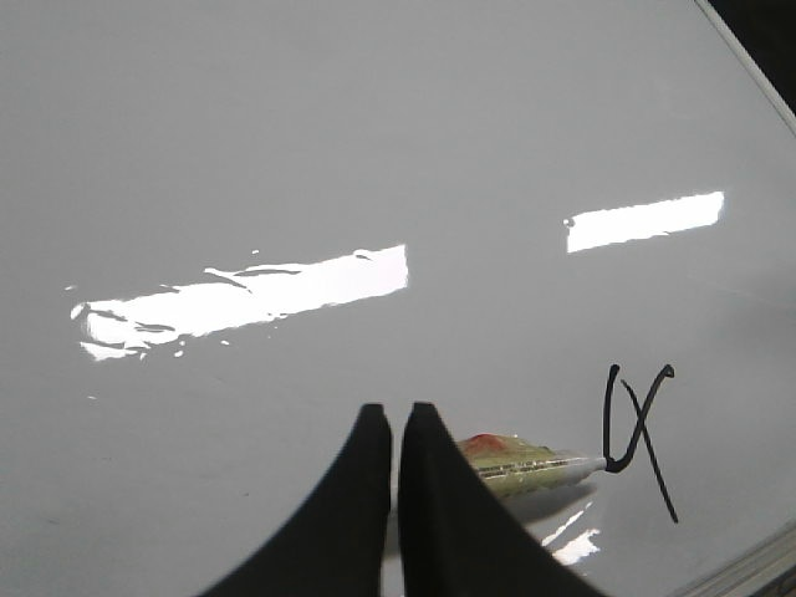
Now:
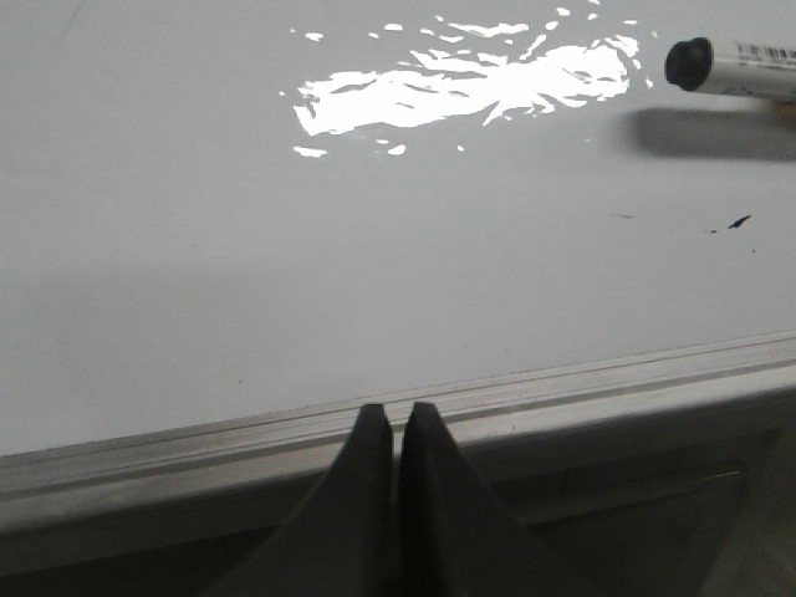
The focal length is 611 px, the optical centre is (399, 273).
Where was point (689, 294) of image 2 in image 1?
out of view
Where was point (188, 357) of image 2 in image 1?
out of view
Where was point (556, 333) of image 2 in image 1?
out of view
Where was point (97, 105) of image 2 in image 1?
out of view
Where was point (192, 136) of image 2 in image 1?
out of view
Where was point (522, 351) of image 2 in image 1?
out of view
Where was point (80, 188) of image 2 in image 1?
out of view
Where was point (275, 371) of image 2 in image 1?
out of view
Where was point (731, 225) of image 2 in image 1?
out of view
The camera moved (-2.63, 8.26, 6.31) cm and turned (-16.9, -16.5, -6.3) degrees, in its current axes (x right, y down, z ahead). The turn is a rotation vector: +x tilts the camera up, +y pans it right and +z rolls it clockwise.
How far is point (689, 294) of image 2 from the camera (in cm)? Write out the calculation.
Match in image 1: out of view, so can't triangulate
Depth ≈ 20.6 cm
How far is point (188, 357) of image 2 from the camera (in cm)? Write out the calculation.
Match in image 1: out of view, so can't triangulate
Depth ≈ 18.0 cm
